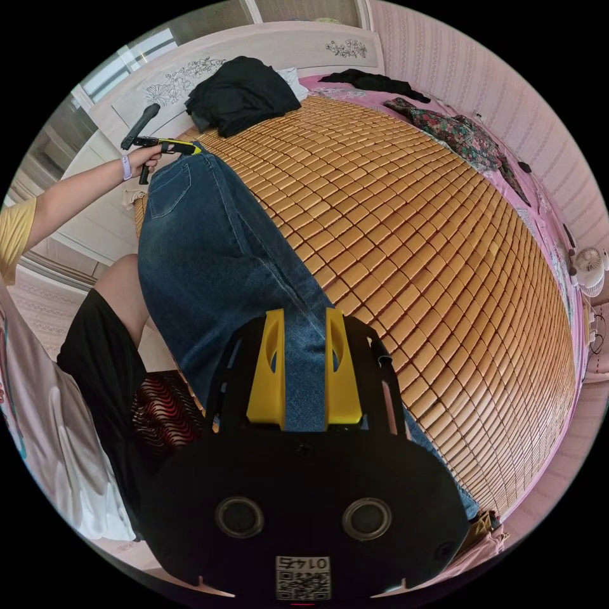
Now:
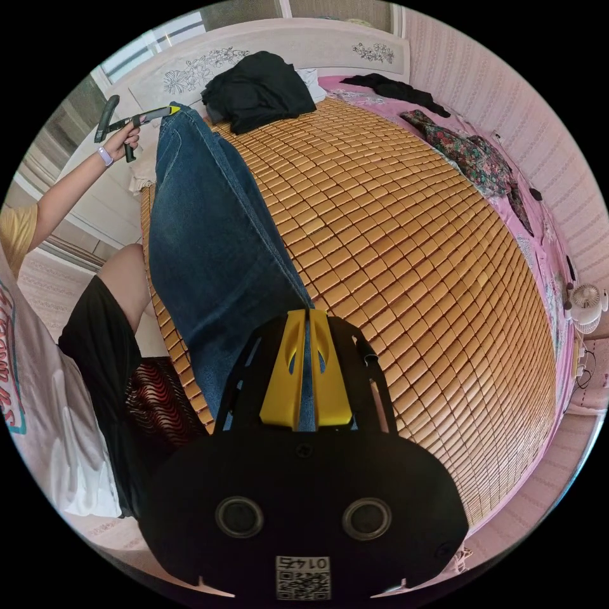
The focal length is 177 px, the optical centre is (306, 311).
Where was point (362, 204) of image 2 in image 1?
[365, 185]
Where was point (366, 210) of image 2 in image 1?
[370, 190]
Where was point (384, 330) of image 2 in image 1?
[410, 307]
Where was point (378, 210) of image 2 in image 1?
[382, 189]
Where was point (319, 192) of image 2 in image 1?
[319, 177]
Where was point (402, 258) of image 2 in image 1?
[415, 233]
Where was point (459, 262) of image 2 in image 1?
[469, 233]
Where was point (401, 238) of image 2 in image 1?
[410, 213]
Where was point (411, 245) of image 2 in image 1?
[421, 219]
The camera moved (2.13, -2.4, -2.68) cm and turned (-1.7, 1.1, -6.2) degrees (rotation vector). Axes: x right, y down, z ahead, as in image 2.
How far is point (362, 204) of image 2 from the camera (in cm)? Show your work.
In image 1: (365, 185)
Lens distortion: too large to triangulate
Estimated depth ≈ 28.0 cm
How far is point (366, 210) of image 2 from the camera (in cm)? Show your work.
In image 1: (370, 190)
Lens distortion: too large to triangulate
Estimated depth ≈ 27.7 cm
